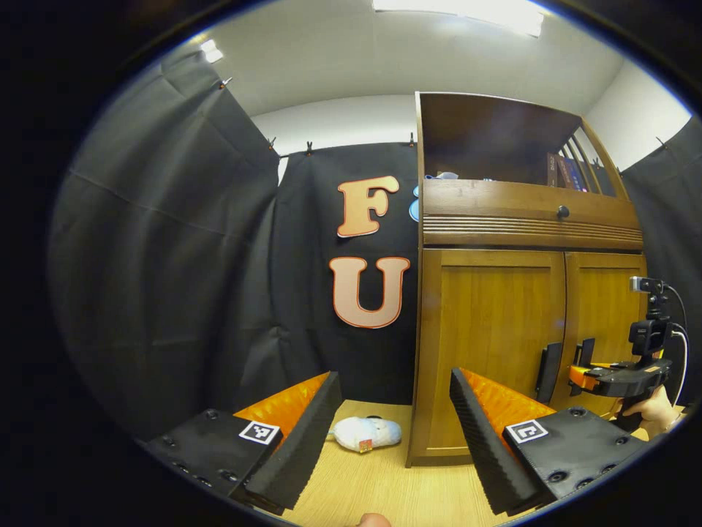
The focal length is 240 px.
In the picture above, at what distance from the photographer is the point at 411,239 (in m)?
0.889

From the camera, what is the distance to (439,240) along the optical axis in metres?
0.380

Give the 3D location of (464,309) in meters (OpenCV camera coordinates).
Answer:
(0.185, 0.087, 0.346)

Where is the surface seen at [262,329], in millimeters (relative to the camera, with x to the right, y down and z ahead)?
(-364, 295, 864)

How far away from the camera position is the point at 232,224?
799mm

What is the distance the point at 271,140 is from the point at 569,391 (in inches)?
64.37

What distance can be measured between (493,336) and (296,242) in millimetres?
893

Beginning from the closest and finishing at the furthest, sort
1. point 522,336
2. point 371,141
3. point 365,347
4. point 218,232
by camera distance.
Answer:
1. point 522,336
2. point 218,232
3. point 365,347
4. point 371,141

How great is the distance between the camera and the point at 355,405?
31.40 inches

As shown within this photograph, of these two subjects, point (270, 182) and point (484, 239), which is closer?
point (484, 239)

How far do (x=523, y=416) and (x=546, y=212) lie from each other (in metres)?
0.441

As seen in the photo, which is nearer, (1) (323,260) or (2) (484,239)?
(2) (484,239)

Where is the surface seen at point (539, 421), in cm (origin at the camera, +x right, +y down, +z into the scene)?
(7.1, 7.4, 4.9)

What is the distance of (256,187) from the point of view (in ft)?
3.081

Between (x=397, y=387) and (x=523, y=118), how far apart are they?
4.163 ft

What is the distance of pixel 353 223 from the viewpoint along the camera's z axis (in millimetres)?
980

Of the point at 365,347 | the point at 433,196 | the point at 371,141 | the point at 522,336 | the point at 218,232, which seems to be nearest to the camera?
the point at 522,336

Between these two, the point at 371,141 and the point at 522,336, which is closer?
the point at 522,336

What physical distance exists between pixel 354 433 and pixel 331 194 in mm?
1052

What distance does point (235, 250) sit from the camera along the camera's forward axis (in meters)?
0.820

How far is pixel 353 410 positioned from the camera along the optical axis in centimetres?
74.7

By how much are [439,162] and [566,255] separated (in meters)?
0.644

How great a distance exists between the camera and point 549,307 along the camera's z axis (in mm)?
294
